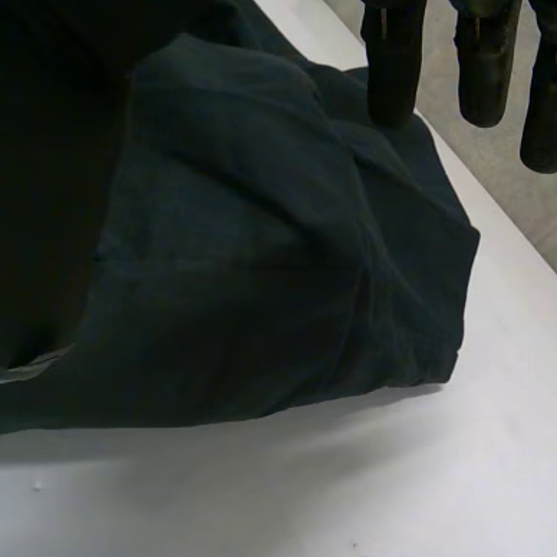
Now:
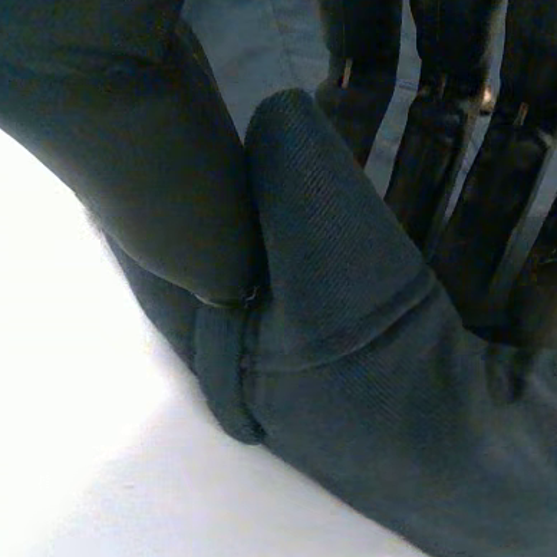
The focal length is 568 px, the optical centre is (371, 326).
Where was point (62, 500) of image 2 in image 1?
out of view
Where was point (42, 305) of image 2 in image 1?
out of view
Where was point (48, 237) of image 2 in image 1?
out of view
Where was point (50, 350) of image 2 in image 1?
out of view
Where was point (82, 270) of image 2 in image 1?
out of view
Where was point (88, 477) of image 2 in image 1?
out of view
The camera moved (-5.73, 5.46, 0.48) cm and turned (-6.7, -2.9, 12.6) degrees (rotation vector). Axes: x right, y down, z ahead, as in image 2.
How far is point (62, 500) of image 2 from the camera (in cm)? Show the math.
In image 1: out of view, so can't triangulate
Depth ≈ 10.2 cm
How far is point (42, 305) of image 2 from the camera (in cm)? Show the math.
In image 1: out of view, so can't triangulate
Depth ≈ 12.7 cm
